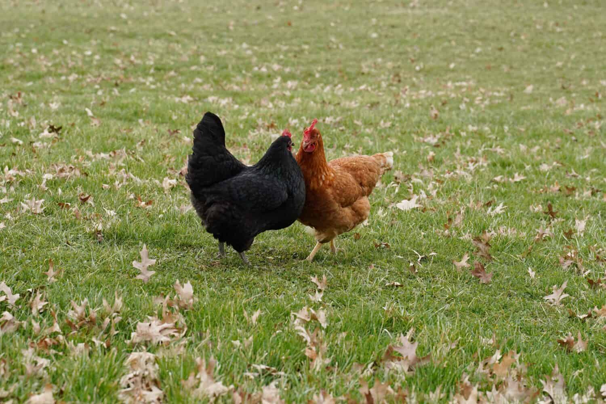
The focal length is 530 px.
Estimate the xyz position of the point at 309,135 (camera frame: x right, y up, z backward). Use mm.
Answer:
(60, 634, -5062)

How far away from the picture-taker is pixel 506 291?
473 centimetres

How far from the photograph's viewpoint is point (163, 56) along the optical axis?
16.3m

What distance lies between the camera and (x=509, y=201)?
703 centimetres

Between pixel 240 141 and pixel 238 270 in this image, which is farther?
pixel 240 141

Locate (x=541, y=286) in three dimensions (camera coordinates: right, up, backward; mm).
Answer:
(2163, -769, -4820)

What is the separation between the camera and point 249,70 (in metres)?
15.9

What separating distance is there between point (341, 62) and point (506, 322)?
15128 millimetres

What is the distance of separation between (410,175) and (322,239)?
9.59ft

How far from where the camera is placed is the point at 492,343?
3633 millimetres

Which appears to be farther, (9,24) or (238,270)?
(9,24)

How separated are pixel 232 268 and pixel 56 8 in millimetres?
21877

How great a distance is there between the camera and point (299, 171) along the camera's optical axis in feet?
16.5

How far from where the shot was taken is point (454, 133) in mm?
10367

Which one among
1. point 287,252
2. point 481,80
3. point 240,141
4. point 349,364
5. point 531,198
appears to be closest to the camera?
point 349,364

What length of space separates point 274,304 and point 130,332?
108 cm

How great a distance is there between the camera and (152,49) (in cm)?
1706

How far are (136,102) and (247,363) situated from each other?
8.70 meters

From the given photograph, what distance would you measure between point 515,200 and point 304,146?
3482mm

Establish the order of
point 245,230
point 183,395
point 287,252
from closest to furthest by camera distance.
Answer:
point 183,395
point 245,230
point 287,252

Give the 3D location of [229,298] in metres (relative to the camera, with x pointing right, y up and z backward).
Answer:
(-0.56, -0.73, -4.02)

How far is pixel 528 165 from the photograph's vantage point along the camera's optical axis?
331 inches
